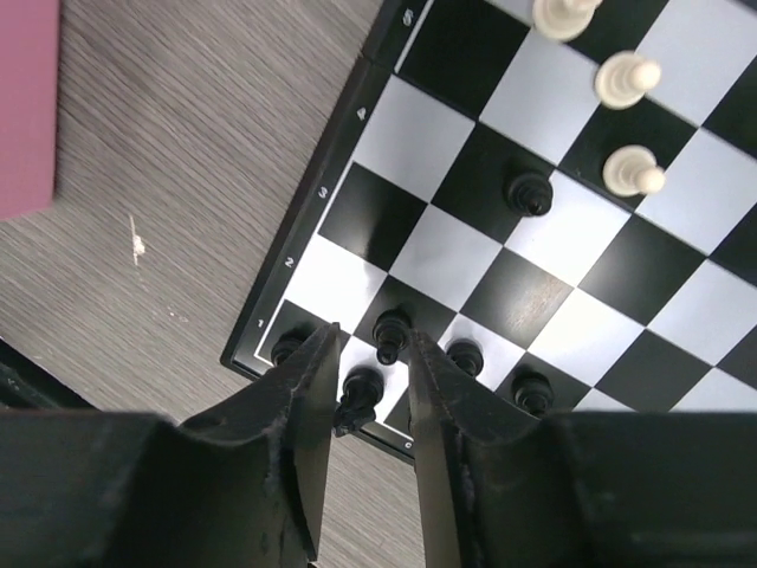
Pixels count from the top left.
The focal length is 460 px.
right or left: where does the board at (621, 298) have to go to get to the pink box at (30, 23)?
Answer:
left
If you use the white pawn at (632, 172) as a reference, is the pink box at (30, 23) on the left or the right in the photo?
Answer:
left
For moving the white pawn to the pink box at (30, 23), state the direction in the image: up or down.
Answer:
up
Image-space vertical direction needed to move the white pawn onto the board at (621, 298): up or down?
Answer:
down
